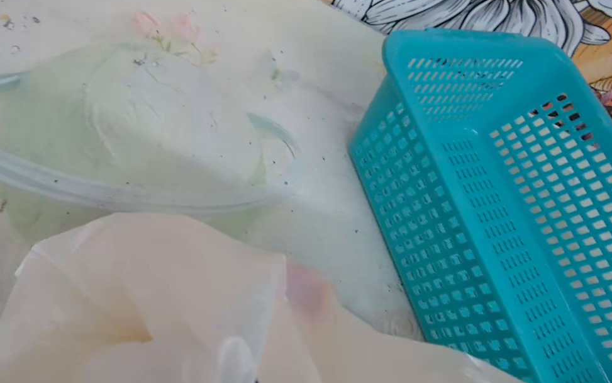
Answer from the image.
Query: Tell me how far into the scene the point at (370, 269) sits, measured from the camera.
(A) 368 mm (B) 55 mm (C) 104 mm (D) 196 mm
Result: A
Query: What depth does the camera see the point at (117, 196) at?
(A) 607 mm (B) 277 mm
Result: B
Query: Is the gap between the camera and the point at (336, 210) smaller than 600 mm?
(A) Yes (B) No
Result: A
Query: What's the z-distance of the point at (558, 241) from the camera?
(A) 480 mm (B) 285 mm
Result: A
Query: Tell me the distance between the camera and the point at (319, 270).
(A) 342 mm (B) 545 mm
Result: A
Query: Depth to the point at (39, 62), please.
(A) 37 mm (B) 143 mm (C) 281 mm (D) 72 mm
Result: C
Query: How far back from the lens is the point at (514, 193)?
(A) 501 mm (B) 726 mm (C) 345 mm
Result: A
